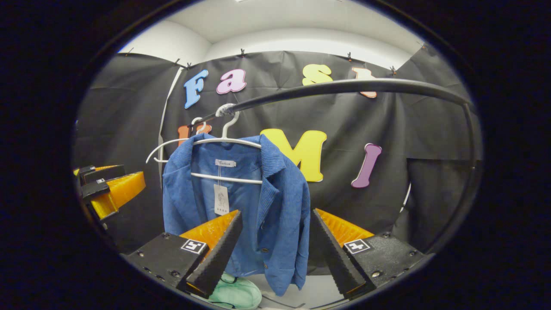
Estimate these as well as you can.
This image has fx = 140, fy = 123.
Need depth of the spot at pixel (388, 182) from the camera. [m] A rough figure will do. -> 0.62
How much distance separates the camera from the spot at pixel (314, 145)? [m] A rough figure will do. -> 0.68
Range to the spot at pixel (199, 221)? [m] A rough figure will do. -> 0.30
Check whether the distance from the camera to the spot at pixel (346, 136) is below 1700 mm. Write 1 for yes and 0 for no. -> 1
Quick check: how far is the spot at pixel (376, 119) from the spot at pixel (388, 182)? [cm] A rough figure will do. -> 44
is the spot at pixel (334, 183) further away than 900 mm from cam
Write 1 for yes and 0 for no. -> 0
